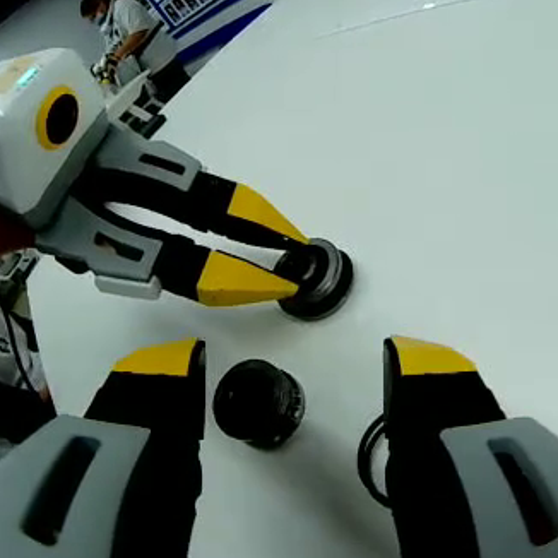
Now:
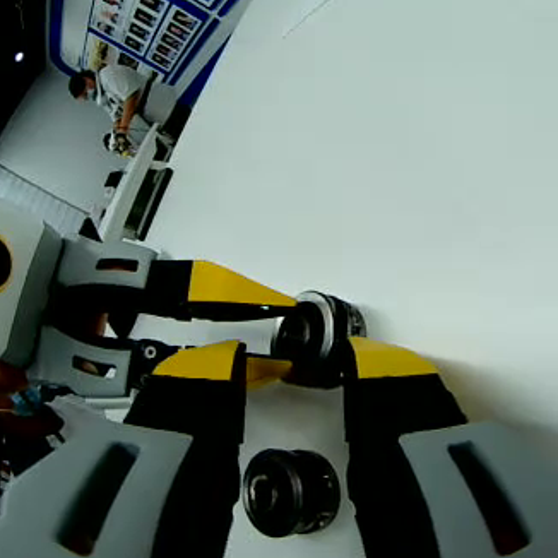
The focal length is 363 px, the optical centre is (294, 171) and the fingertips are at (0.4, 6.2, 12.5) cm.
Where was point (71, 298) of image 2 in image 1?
[101, 180]
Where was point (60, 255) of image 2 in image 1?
[104, 138]
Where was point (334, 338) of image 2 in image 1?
[335, 282]
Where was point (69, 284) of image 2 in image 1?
[106, 167]
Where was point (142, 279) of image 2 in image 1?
[187, 183]
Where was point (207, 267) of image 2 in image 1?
[248, 192]
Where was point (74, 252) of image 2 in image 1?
[118, 139]
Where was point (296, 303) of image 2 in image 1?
[309, 244]
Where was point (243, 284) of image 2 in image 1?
[273, 215]
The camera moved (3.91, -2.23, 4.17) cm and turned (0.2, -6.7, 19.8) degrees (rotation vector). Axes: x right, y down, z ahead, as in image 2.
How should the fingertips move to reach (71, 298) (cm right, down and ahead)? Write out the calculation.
Match in image 1: (101, 180)
Lens distortion: too large to triangulate
Estimated depth ≈ 14.3 cm
Right of the camera ≈ -10.7 cm
Down from the camera ≈ 6.1 cm
Offset = (right, down, depth) - fingertips = (-10.7, 6.1, 14.3) - (0.4, 6.2, 12.5) = (-11.1, -0.1, 1.8) cm
Between the fingers? no
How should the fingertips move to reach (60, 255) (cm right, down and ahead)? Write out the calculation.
Match in image 1: (104, 138)
Lens distortion: too large to triangulate
Estimated depth ≈ 14.9 cm
Right of the camera ≈ -11.5 cm
Down from the camera ≈ 4.2 cm
Offset = (right, down, depth) - fingertips = (-11.5, 4.2, 14.9) - (0.4, 6.2, 12.5) = (-11.9, -2.0, 2.4) cm
Between the fingers? no
